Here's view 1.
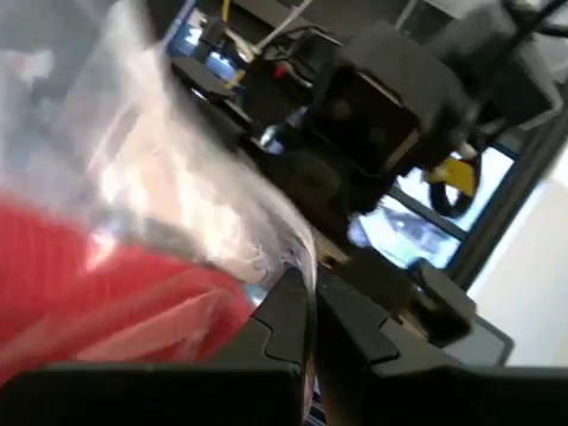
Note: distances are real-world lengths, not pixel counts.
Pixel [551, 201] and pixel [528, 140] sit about 2.06 m from each other.
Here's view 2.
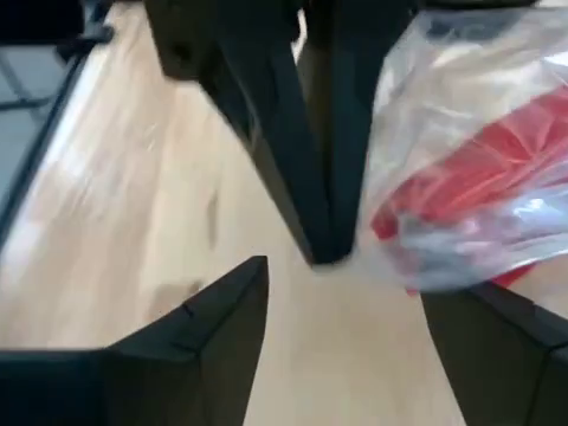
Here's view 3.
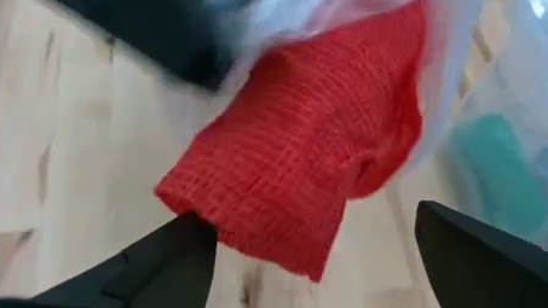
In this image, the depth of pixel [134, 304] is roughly 0.06 m.
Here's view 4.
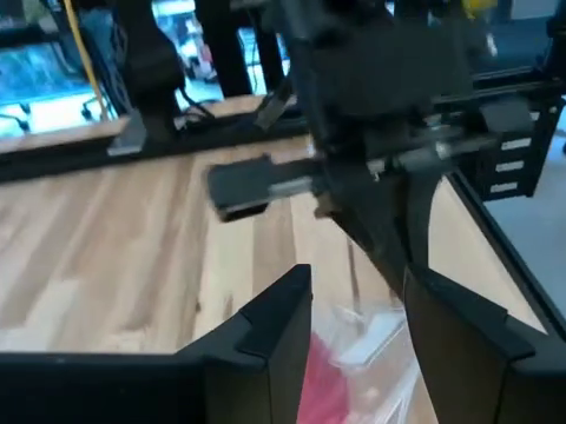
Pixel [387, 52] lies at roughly 0.15 m from the camera.
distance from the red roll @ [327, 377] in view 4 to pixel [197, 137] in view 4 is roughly 0.41 m
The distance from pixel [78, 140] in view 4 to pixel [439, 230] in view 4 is 0.59 m.
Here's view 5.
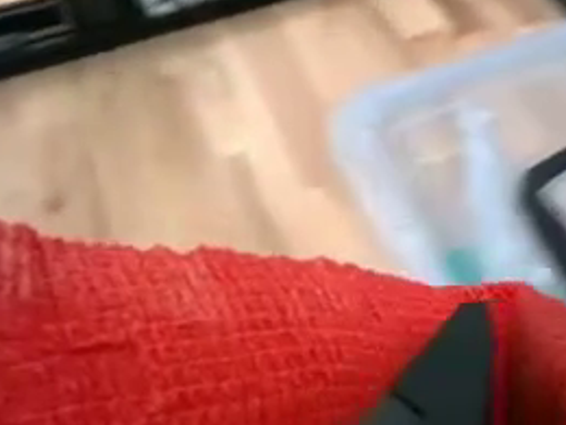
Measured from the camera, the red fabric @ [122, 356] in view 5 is 0.12 m away.
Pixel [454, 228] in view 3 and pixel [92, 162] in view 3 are 0.28 m apart.
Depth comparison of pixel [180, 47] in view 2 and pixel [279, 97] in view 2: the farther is pixel [180, 47] in view 2.
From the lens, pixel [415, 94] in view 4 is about 0.16 m away.
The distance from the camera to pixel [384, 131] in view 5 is 0.31 m.
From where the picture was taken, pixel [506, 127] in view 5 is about 0.30 m away.
